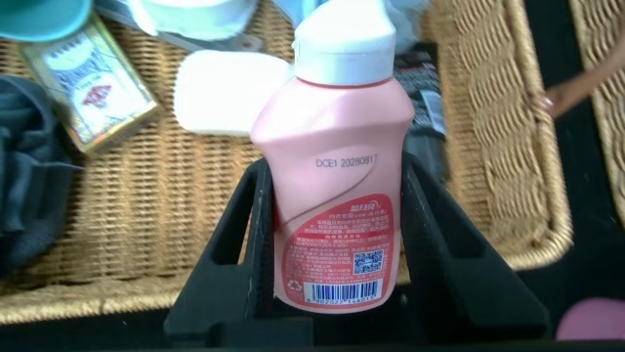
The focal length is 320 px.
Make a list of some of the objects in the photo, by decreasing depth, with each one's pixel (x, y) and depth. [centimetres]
1. wicker basket: [597, 22]; 27.6 cm
2. pink object: [594, 319]; 24.2 cm
3. black package: [416, 69]; 23.9 cm
4. wicker basket: [142, 213]; 23.0 cm
5. playing card box: [101, 100]; 22.3 cm
6. white soap bar: [217, 92]; 21.8 cm
7. dark cloth: [36, 171]; 19.6 cm
8. wooden handle: [562, 98]; 18.8 cm

